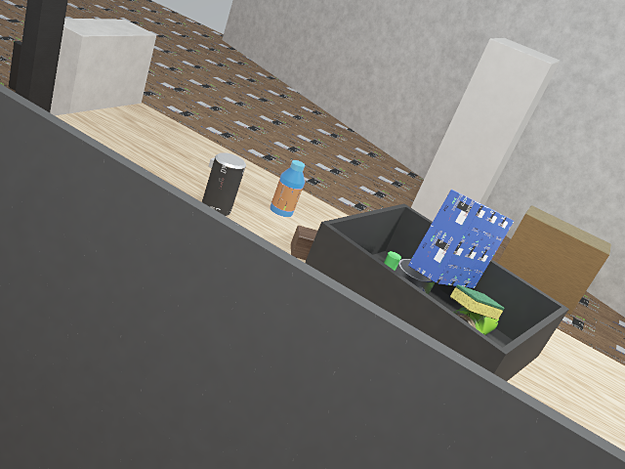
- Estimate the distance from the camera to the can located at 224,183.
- 1290 millimeters.
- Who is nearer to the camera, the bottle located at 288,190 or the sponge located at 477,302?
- The sponge.
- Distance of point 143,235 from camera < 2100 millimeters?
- Yes.
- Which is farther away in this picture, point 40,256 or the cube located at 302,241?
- The cube located at 302,241.
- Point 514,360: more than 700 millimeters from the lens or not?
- Yes.
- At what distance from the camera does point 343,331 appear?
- 781 millimeters.
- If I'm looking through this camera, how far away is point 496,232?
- 1225 millimeters.
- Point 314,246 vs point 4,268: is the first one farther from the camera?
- Yes.
